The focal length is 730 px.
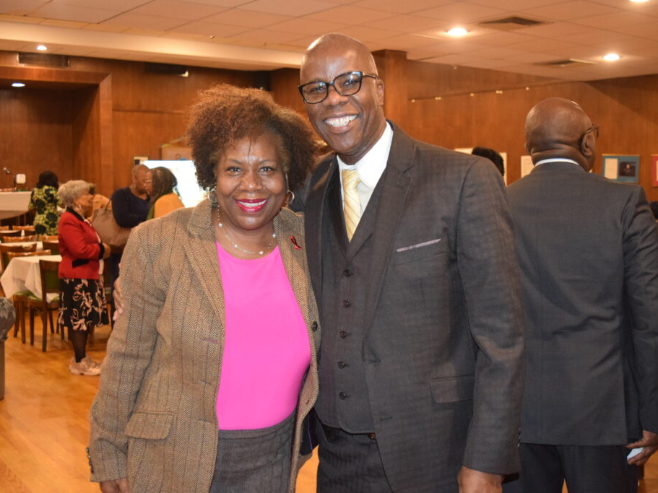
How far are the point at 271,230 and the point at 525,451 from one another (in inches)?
48.9

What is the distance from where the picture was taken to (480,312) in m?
1.71

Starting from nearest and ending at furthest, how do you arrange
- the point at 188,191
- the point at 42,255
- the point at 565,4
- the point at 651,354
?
the point at 651,354
the point at 565,4
the point at 42,255
the point at 188,191

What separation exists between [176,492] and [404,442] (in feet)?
2.01

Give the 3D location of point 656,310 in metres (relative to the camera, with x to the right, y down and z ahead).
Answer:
(1.04, 0.20, 2.33)

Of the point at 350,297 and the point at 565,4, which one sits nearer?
the point at 350,297

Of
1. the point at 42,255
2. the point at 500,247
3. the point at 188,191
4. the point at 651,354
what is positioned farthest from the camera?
the point at 188,191

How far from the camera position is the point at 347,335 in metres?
1.79

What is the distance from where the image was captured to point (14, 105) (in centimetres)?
1391

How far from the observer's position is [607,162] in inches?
467

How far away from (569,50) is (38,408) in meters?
7.34

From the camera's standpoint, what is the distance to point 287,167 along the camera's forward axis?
2056 mm

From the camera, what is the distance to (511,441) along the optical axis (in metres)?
1.71

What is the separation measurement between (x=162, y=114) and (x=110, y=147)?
3.93ft

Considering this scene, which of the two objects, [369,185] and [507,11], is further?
[507,11]

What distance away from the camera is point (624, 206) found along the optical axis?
237 centimetres

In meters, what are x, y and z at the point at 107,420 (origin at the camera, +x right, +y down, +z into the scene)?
(-0.59, 0.46, 1.94)

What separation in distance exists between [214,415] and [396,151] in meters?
0.82

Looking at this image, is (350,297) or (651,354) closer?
(350,297)

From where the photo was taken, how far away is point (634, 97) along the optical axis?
11488 mm

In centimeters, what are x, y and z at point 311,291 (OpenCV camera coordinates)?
(-5, 12, 197)

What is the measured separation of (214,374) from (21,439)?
3.63 metres

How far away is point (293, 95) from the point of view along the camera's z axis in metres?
13.0
